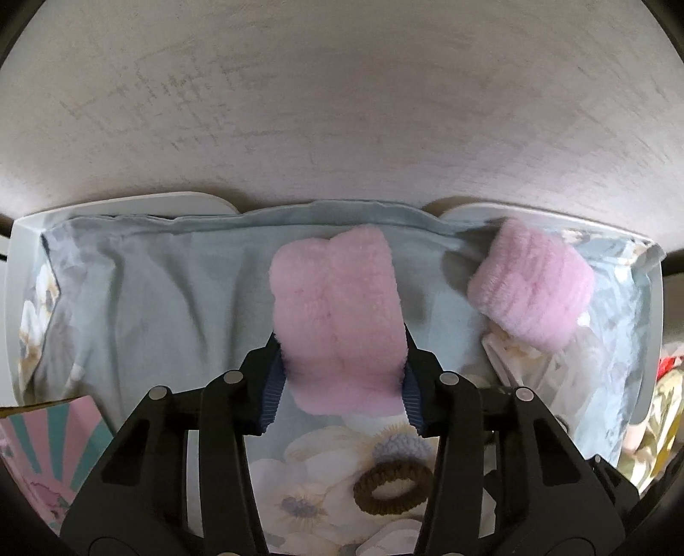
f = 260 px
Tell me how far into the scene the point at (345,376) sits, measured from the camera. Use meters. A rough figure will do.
It's roughly 0.10 m from the lens.

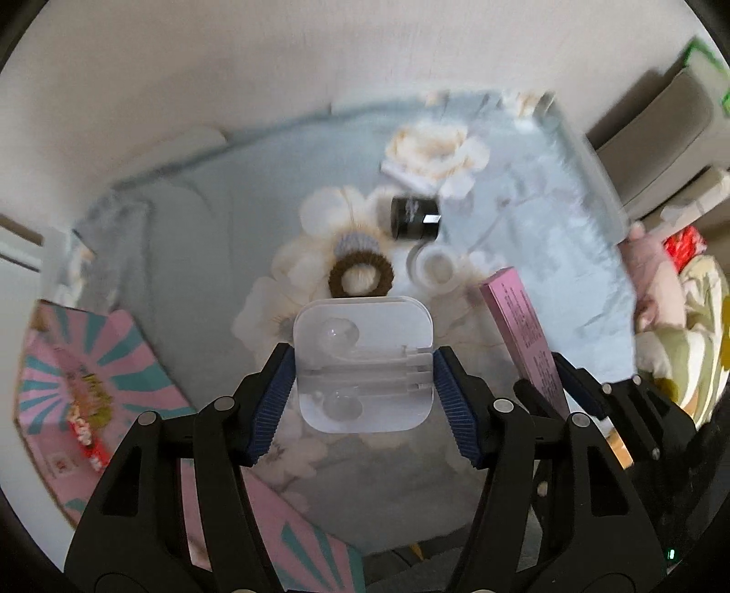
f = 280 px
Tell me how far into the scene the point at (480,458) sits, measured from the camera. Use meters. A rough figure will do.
It's roughly 0.06 m from the lens.

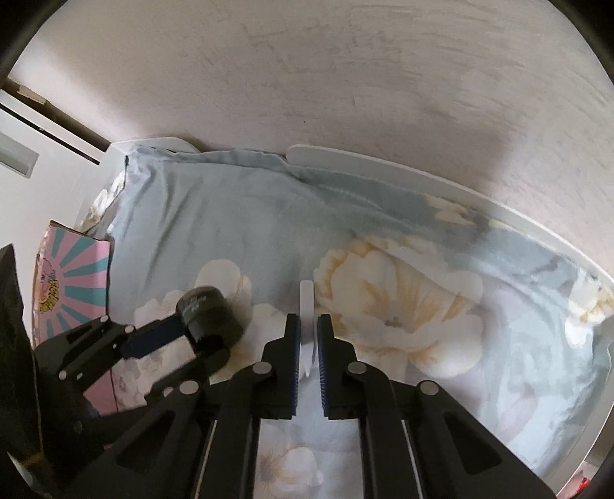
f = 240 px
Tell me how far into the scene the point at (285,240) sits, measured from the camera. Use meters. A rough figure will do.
It's roughly 0.12 m from the lens.

